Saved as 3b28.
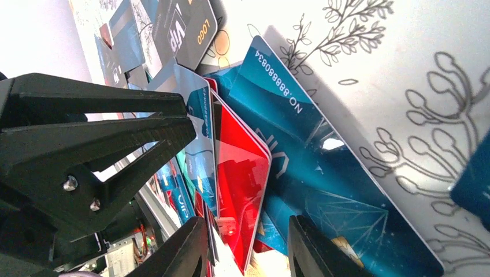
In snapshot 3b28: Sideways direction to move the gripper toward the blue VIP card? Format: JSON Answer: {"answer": "right"}
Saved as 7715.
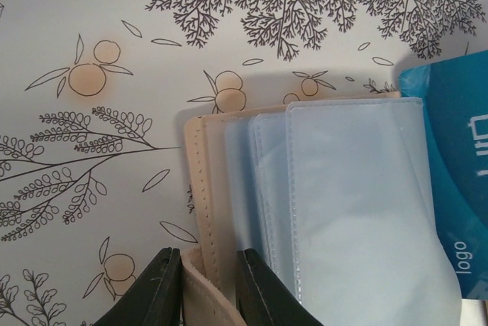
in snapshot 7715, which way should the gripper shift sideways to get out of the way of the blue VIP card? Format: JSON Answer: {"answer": "left"}
